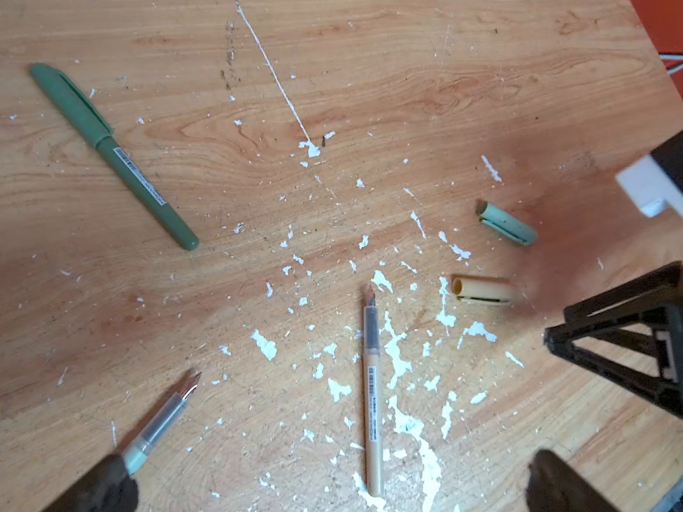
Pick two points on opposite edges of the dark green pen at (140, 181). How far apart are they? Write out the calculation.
Real span ~ 14.1 cm
Endpoints: (37, 63), (197, 246)
Span in pixels = sqrt((197 - 37)**2 + (246 - 63)**2) = 243 px
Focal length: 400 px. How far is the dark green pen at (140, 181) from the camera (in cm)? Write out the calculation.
Distance from the camera = focal length * real span / span in pixels = 400 * 14.1 / 243 = 23.2 cm
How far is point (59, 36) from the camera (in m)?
0.264
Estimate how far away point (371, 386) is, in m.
0.264
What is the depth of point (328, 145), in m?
0.315
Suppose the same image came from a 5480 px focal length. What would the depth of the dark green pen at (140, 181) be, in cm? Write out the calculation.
Distance from the camera = focal length * real span / span in pixels = 5480 * 14.1 / 243 = 318.0 cm
